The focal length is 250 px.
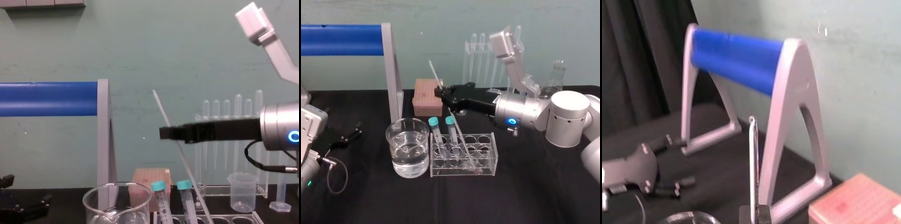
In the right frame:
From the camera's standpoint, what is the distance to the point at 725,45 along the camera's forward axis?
15.76 inches

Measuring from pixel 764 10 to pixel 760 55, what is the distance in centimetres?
60.6

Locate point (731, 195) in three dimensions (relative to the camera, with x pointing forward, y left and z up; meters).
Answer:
(0.450, 0.037, -0.155)

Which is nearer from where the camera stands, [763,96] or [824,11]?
[824,11]

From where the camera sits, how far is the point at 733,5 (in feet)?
3.327

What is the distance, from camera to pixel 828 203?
1.145ft

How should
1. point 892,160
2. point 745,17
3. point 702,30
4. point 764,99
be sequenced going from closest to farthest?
point 702,30 → point 892,160 → point 745,17 → point 764,99

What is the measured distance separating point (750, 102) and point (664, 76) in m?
0.449

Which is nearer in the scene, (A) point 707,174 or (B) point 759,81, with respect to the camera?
(B) point 759,81

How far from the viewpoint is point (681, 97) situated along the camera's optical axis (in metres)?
0.952

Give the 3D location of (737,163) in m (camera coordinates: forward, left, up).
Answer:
(0.532, 0.030, -0.112)

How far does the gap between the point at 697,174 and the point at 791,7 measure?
1.881 ft

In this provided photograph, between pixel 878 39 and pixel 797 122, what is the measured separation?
43.3cm

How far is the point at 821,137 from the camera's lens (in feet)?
1.255

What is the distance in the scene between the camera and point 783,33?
0.833 metres

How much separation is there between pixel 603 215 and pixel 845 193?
0.420 m

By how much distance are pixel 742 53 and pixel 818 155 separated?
206 millimetres

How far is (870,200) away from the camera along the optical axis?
0.348 metres

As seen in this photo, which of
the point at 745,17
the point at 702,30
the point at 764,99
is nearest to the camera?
the point at 702,30

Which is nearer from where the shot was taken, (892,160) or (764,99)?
(892,160)

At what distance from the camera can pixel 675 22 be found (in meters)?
0.907

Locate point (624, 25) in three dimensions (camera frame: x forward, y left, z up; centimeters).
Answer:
(89.8, 47.1, 31.9)

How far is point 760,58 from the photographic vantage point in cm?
33.6
